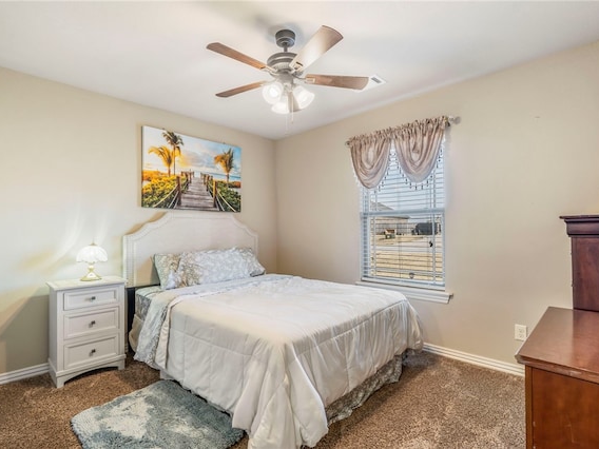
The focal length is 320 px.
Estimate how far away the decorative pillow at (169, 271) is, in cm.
304.8
